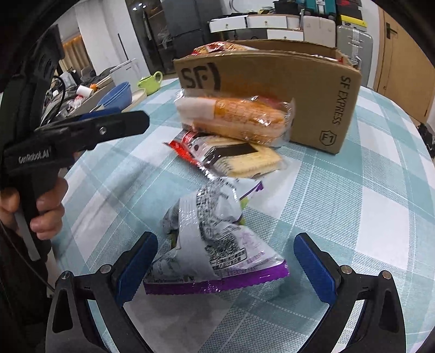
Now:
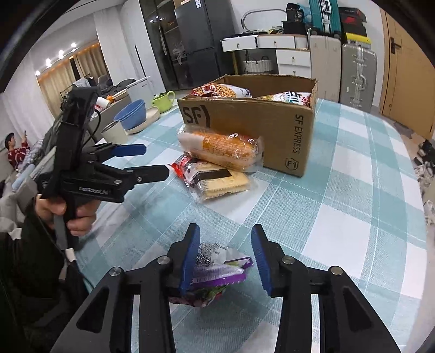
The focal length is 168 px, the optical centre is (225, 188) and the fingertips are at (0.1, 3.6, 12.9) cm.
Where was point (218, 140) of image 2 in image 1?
[236, 104]
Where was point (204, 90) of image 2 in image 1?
[210, 48]
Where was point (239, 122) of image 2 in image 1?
[261, 82]
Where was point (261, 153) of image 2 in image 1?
[291, 121]
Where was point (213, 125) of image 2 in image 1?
[224, 87]
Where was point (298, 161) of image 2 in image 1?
[336, 134]
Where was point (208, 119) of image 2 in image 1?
[218, 81]
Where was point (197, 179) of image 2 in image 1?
[213, 157]
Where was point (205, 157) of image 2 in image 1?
[216, 129]
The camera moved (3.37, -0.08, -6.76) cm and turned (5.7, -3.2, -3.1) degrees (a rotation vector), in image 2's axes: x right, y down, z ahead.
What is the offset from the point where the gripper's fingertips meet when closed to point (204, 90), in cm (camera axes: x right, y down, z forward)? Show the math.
In image 1: (210, 48)
Lens distortion: noticeable, but triangulation still works here
With the camera's turn undone = (210, 48) rotated by (-5.7, 3.2, 3.1) degrees = (227, 74)
Disparity in x = 227 − 204 = 23 px
Pixels from centre = 227 − 225 = 2 px
Depth = (focal length × move right − pixels from centre × move ahead) ÷ disparity = (168 × 3.37 − 2 × (-6.76)) ÷ 23 = (566.16 − (-13.52)) ÷ 23 = 579.68 ÷ 23 = 25.2 cm
Right of the camera ≈ -3.5 cm
Down from the camera ≈ -17.1 cm
Offset = (right, down, depth) − fingertips = (-3.5, -17.1, 25.2) − (0.1, 3.6, 12.9) = (-3.6, -20.7, 12.3) cm
If I closed now, would that point be between the fingertips? no
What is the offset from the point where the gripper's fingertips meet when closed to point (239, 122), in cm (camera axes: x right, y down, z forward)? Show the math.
In image 1: (261, 82)
Lens distortion: too large to triangulate
Depth by eye ≈ 21.8 cm
Right of the camera ≈ 2.0 cm
Down from the camera ≈ -9.2 cm
Offset = (right, down, depth) − fingertips = (2.0, -9.2, 21.8) − (0.1, 3.6, 12.9) = (1.9, -12.8, 8.9) cm
If I closed now, would that point be between the fingertips? no
